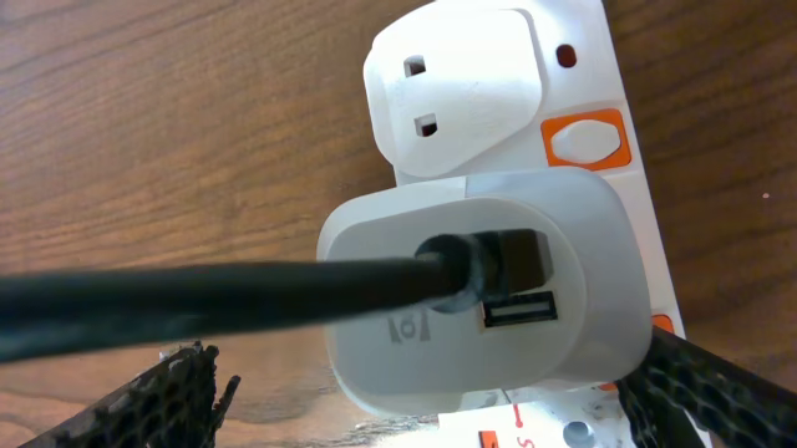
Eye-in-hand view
Input: Is the socket located at (x=593, y=85) located on the left relative to the gripper in this image? Format: JSON
Output: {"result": false}
Input: For the socket located at (x=593, y=85), give the up-or-down offset from the gripper's boresight in the wrist image. (in millimeters) Format: JSON Positive means down.
Output: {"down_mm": -60}
Input: Measure the gap from the fingertips to the orange switch located at (x=583, y=137). (in millimeters) Format: JSON
Output: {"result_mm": 75}
